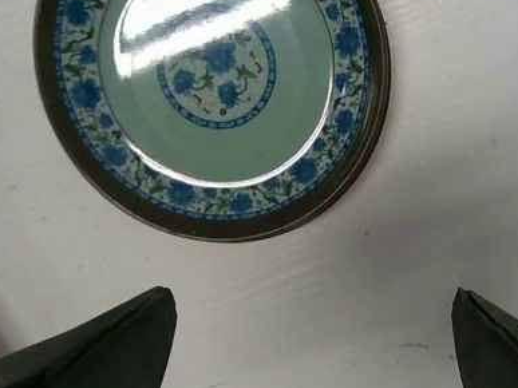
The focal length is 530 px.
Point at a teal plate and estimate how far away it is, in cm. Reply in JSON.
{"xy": [210, 47], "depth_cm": 23.2}
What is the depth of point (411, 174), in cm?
25.4
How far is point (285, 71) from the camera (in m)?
0.234
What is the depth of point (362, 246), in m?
0.267
